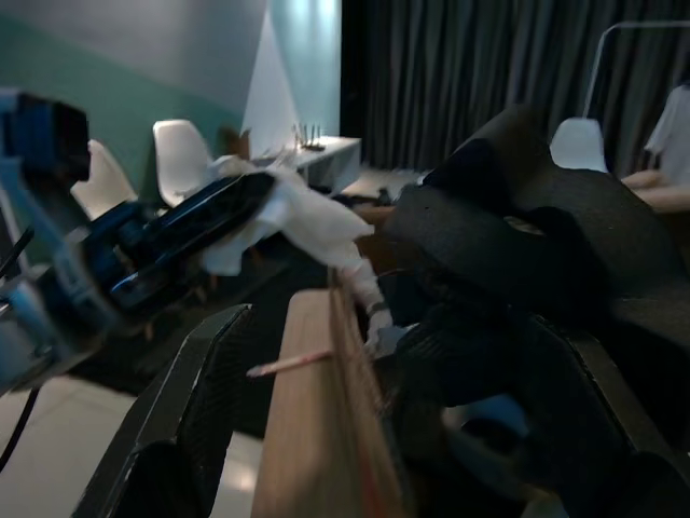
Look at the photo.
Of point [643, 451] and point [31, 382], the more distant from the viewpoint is point [31, 382].
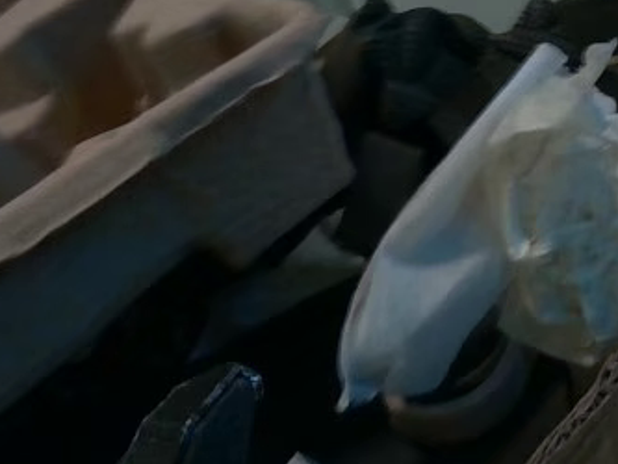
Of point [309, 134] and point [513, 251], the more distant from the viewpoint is point [309, 134].
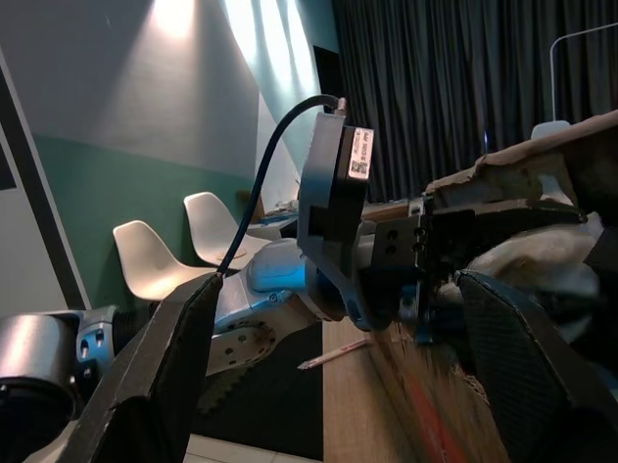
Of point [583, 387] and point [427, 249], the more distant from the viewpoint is point [427, 249].
